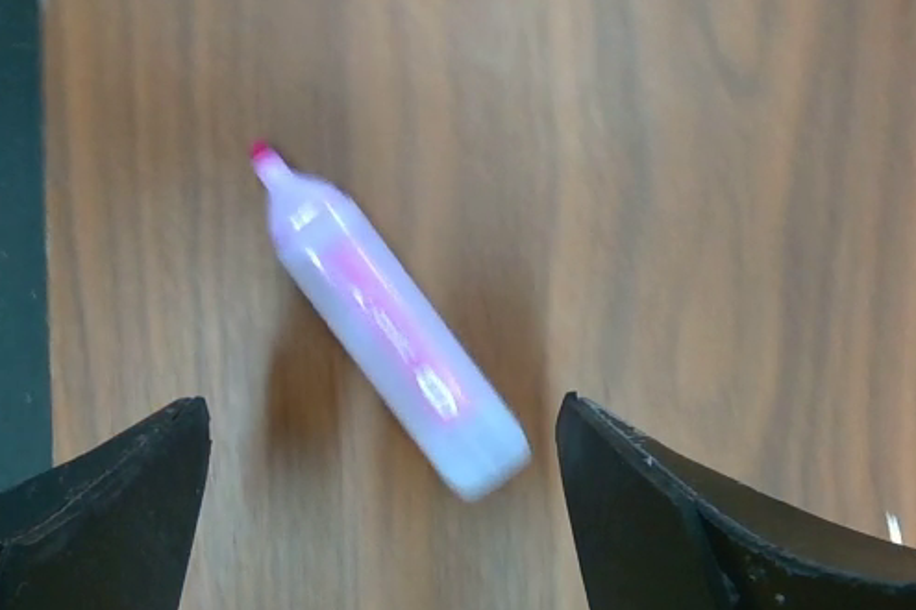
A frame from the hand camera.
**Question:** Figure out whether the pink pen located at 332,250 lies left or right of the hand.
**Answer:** That's left.

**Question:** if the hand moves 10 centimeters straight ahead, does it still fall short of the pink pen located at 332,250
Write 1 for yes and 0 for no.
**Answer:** 0

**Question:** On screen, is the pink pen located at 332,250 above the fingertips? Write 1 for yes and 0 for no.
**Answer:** 1.

